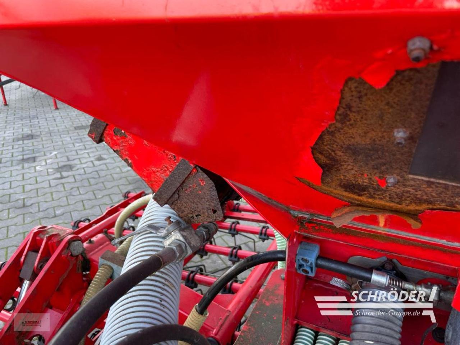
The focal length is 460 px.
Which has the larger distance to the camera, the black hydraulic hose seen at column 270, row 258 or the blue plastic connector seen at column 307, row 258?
black hydraulic hose
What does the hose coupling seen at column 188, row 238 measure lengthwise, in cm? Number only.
10.3
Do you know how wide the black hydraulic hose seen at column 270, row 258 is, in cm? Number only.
2.1
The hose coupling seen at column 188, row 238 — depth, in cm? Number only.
85.9
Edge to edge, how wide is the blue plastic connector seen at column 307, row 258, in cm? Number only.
3.6
